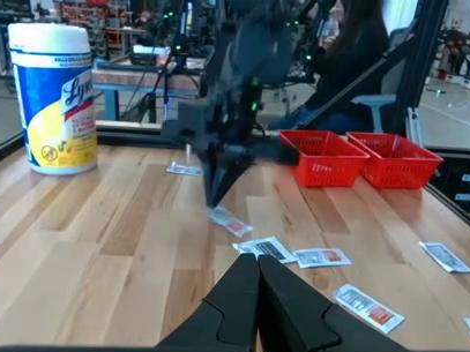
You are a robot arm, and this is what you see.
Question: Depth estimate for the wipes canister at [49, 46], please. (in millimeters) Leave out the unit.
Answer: 501

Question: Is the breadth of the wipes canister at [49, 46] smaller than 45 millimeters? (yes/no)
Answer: No.

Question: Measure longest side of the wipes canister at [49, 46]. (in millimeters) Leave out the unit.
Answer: 208

